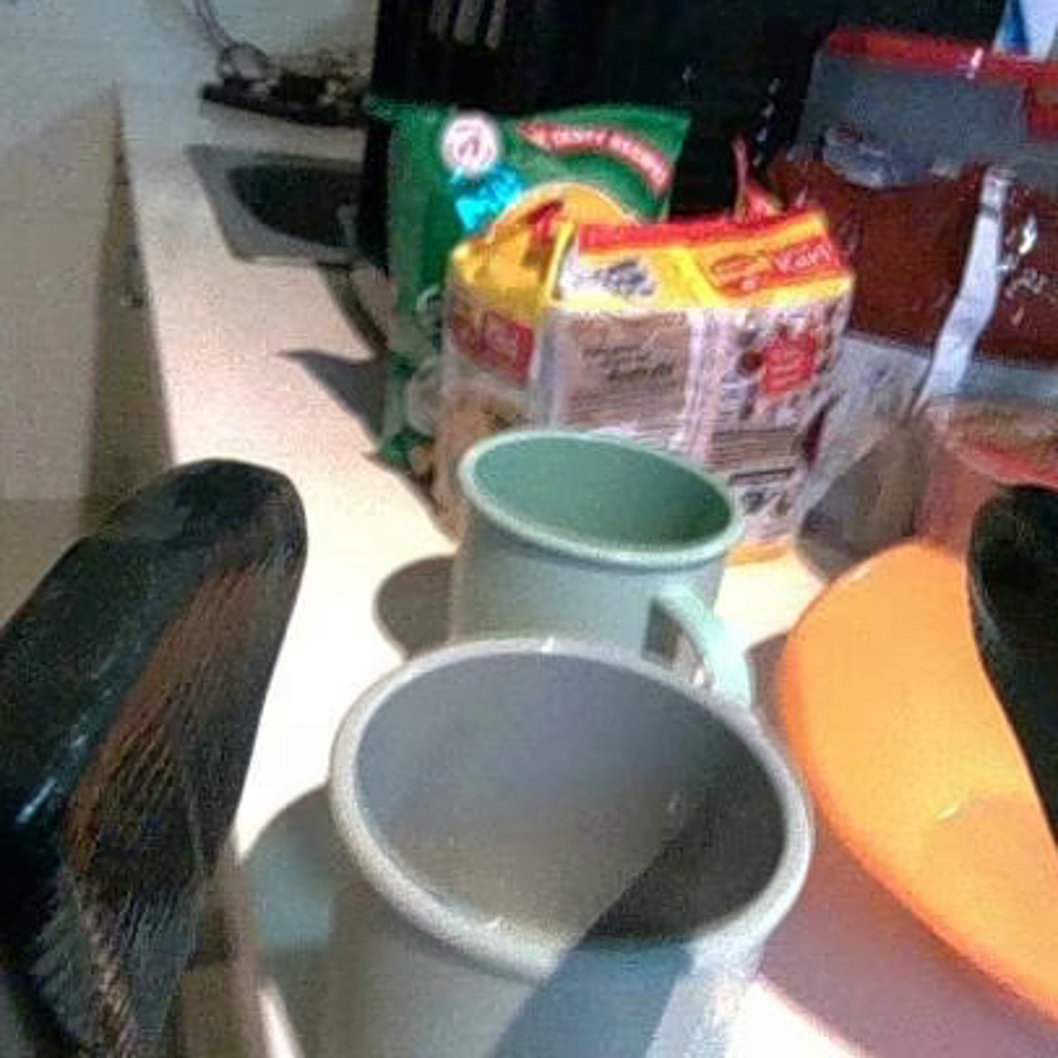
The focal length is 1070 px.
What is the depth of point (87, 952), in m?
0.061
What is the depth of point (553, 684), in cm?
22.3
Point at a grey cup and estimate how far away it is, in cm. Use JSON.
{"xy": [574, 835], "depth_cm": 23.1}
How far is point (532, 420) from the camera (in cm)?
36.1
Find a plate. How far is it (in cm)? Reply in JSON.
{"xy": [934, 835], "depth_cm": 28.1}
